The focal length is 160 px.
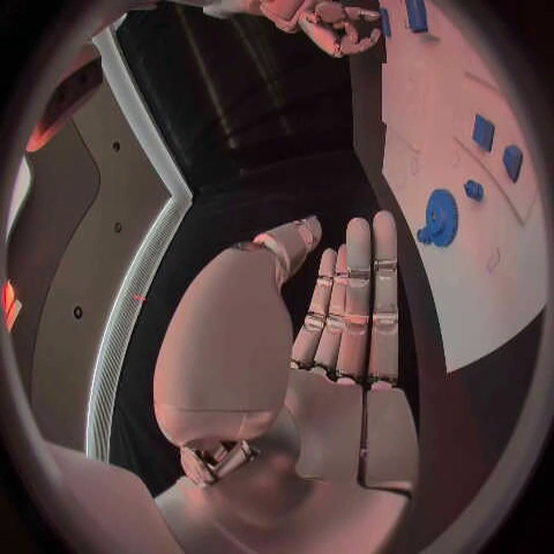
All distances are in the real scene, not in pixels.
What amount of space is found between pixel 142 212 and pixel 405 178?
6.299 ft

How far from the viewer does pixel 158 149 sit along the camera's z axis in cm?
119.3

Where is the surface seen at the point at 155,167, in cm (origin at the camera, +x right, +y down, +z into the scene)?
(-132.2, -93.6, 121.9)

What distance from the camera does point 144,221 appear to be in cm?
121.1

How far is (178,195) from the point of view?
4.920 feet

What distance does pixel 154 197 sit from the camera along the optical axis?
50.12 inches

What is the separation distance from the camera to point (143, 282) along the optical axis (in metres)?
1.024

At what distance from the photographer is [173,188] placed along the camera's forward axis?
1443 mm

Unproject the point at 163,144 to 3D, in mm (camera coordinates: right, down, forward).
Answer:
(-1270, -1166, 1218)

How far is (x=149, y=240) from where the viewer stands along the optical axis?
1143 millimetres

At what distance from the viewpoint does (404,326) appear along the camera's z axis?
259 mm

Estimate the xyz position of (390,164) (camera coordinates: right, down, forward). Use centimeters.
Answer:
(25.9, -20.9, 27.4)

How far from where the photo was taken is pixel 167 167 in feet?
4.378

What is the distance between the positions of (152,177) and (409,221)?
79.63 inches
